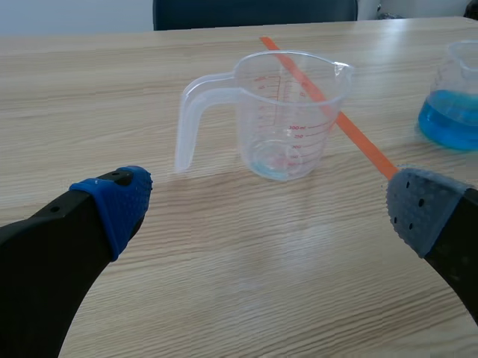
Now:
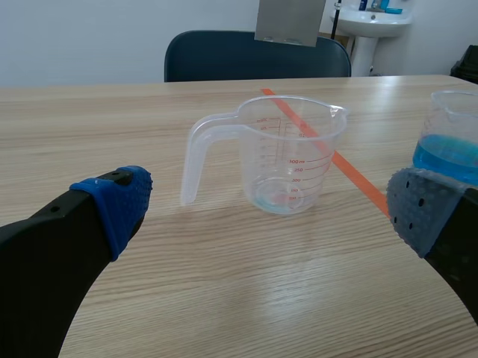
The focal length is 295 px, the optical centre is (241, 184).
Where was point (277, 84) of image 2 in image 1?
[276, 31]
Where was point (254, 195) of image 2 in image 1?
[252, 160]
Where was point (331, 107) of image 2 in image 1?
[335, 64]
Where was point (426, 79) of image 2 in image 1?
[440, 22]
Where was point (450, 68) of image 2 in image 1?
[466, 5]
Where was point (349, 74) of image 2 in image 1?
[356, 17]
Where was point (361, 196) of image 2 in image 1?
[362, 158]
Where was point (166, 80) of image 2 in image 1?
[155, 27]
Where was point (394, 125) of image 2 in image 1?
[401, 78]
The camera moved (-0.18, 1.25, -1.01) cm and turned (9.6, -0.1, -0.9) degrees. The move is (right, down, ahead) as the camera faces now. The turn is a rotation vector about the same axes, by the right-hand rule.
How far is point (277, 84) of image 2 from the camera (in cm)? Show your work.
In image 1: (276, 31)
Lens distortion: small
Corrected for the turn = (276, 31) rotated by (-9.6, 0.1, 0.9) degrees = (276, 90)
Disparity in y = 90 - 84 = 6 px, too small to triangulate
Depth by eye ≈ 59.3 cm
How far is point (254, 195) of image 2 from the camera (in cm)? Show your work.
In image 1: (252, 160)
Lens distortion: small
Corrected for the turn = (252, 160) rotated by (-9.6, 0.1, 0.9) degrees = (253, 210)
Disparity in y = 210 - 195 = 15 px
Pixels from centre = 210 - 184 = 26 px
Depth = (focal length × move down - pixels from centre × move ahead) / disparity = (295 × 1.25 - 26 × (-1.01)) / 15 = (368.75 - (-26.26)) / 15 = 395.01 / 15 = 26.3 cm
